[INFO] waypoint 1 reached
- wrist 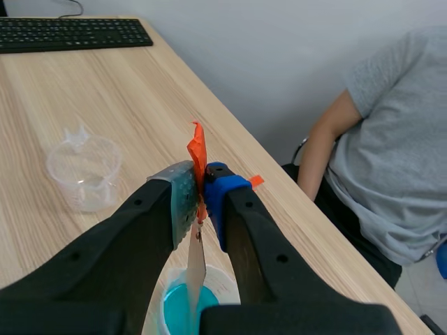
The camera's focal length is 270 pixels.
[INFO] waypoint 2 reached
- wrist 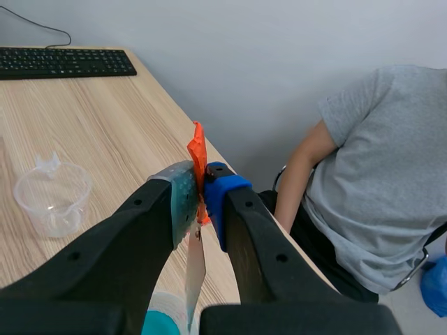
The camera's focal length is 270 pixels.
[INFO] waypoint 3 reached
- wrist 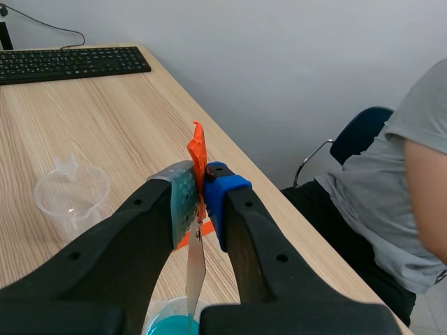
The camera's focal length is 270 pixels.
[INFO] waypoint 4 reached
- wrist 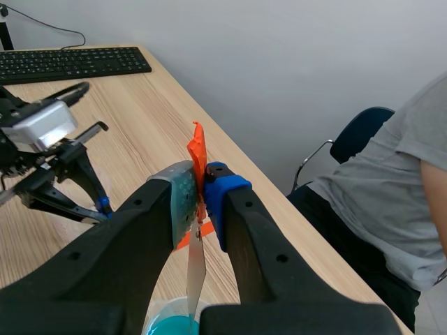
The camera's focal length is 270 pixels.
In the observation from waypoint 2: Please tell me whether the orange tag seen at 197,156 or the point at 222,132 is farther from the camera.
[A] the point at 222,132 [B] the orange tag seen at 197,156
A

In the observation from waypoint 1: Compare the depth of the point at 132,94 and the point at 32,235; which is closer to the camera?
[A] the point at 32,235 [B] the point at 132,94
A

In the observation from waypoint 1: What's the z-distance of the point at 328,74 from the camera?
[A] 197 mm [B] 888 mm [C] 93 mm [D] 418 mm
B

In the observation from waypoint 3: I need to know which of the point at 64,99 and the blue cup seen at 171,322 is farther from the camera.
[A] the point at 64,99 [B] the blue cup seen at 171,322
A

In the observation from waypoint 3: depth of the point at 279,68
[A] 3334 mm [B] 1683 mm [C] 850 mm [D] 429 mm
C

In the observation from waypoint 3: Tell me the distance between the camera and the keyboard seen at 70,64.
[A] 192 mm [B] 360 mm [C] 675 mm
C

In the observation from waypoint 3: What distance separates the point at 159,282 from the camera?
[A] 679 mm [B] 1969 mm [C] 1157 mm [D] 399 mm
D

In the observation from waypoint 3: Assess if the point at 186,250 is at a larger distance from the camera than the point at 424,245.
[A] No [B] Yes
A

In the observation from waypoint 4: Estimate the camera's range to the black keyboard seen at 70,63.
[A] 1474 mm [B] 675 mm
B

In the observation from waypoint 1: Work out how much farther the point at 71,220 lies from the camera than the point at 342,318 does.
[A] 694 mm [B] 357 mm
B

